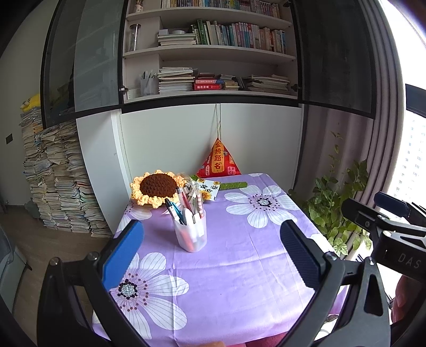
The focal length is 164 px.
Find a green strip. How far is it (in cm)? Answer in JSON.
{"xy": [233, 185], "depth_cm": 61.4}
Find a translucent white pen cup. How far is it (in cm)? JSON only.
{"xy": [192, 234], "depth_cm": 33.2}
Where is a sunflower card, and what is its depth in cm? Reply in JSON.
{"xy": [209, 191], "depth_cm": 55.8}
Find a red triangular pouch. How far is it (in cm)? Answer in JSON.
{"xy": [218, 163], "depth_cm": 75.1}
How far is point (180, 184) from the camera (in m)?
0.56
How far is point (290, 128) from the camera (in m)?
0.89
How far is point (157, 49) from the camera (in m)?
0.61
